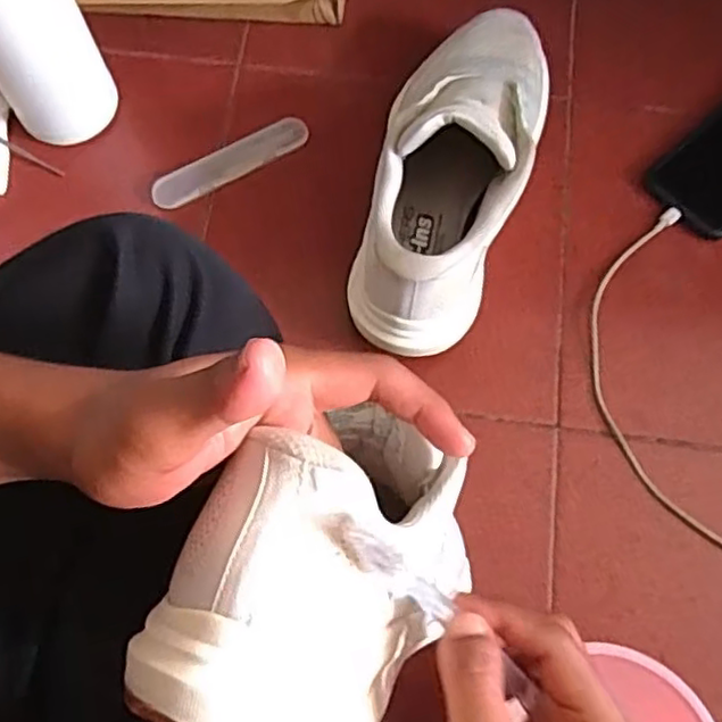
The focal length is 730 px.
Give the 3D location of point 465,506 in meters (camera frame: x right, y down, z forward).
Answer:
(0.076, 0.106, 0.536)

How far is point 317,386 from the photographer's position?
251 mm

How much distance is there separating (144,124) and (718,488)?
547 millimetres

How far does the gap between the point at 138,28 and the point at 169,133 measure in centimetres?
14.0

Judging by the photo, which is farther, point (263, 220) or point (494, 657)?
point (263, 220)

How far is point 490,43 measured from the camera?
0.588m

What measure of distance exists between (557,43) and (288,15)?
0.247m

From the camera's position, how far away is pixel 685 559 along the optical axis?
0.521 meters

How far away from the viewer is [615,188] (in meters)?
0.614

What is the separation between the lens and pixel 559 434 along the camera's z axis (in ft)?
1.802

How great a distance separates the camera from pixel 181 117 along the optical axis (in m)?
0.627

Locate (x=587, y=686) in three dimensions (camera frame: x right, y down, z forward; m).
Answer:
(0.083, 0.119, 0.271)

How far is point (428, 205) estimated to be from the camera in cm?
57.4

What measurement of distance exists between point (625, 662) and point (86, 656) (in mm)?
300

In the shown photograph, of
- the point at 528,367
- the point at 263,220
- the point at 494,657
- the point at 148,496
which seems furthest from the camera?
the point at 263,220

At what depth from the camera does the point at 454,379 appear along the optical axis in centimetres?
55.7

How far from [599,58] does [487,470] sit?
0.392m

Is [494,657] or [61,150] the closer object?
[494,657]

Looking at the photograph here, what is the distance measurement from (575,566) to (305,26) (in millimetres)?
520

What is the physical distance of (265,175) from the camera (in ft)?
2.034

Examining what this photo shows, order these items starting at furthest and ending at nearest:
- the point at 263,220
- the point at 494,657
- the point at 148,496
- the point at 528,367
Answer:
the point at 263,220
the point at 528,367
the point at 494,657
the point at 148,496

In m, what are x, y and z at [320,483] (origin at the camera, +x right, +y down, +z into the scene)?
(-0.014, 0.041, 0.247)

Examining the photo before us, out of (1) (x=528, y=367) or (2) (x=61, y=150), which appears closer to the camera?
(1) (x=528, y=367)
